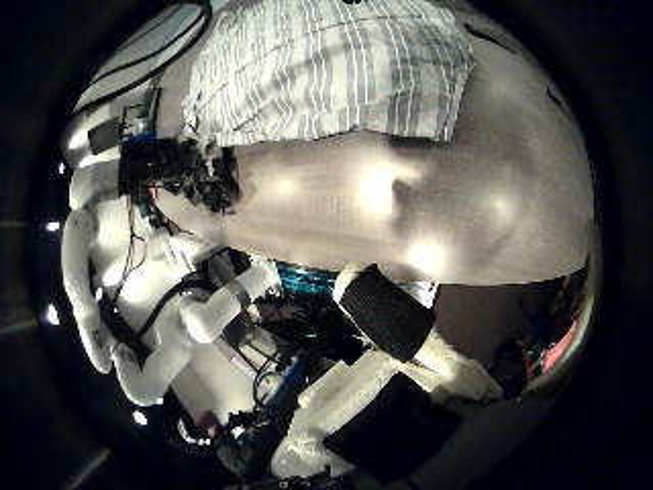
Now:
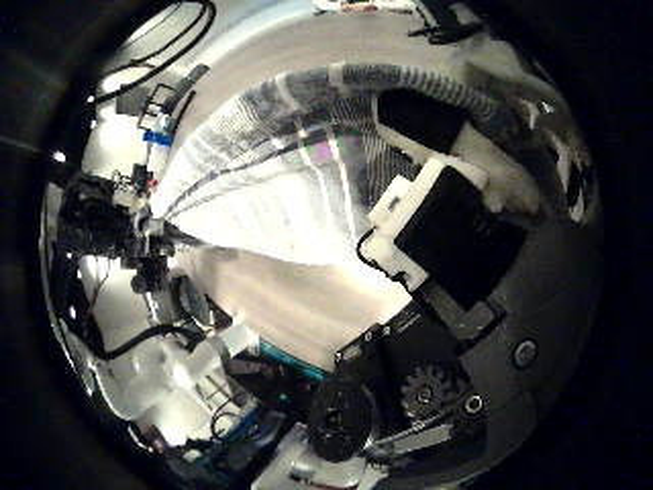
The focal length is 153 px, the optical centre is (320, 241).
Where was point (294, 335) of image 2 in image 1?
[300, 235]
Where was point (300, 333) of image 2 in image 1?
[305, 228]
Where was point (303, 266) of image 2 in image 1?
[285, 143]
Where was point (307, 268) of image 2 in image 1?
[289, 143]
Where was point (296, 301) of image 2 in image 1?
[290, 187]
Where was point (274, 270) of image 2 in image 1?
[261, 166]
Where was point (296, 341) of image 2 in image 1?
[304, 243]
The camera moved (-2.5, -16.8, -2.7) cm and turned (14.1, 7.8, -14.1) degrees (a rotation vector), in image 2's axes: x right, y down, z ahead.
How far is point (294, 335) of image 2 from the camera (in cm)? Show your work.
In image 1: (300, 235)
Lens distortion: too large to triangulate
Depth ≈ 31.0 cm
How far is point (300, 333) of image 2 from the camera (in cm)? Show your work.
In image 1: (305, 228)
Lens distortion: too large to triangulate
Depth ≈ 30.3 cm
